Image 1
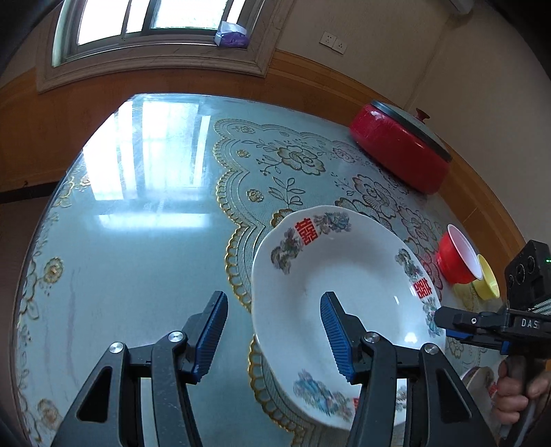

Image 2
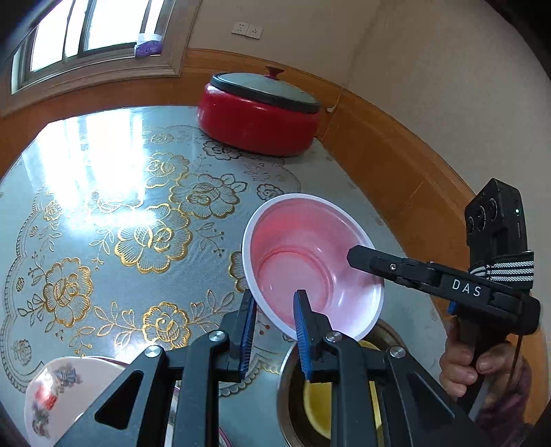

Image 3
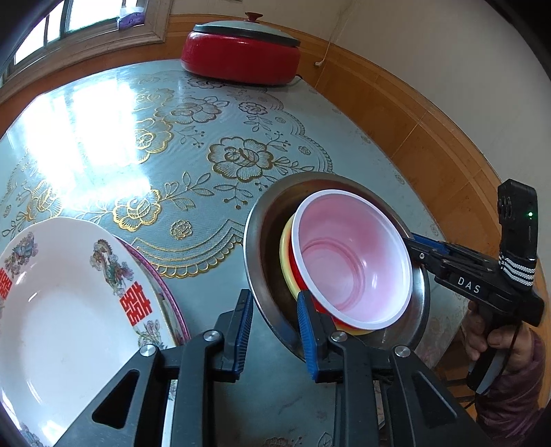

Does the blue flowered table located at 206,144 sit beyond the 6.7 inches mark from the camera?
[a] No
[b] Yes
[b] Yes
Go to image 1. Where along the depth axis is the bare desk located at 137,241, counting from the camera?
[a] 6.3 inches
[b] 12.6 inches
[a] 6.3 inches
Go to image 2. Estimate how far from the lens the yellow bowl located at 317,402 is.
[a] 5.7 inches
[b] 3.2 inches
[a] 5.7 inches
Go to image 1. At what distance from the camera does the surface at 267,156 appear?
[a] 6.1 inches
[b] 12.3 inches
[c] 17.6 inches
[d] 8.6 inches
[b] 12.3 inches
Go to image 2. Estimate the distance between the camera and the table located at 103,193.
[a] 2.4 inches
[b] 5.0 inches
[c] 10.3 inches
[c] 10.3 inches
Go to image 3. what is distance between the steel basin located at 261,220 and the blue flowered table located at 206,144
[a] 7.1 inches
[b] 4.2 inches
[a] 7.1 inches
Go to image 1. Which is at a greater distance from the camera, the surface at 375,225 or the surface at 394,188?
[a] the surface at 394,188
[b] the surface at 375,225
[a] the surface at 394,188
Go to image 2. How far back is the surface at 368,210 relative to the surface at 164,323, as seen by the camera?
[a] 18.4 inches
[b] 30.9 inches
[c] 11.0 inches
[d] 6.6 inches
[c] 11.0 inches
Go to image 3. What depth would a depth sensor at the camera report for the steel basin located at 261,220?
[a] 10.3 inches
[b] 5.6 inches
[b] 5.6 inches
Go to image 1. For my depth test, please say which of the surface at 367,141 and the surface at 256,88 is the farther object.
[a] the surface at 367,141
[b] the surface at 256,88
[b] the surface at 256,88
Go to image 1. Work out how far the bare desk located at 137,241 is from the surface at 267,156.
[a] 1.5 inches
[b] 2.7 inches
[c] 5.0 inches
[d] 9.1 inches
[d] 9.1 inches
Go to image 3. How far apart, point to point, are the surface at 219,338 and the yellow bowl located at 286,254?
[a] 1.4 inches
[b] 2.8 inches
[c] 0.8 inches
[b] 2.8 inches
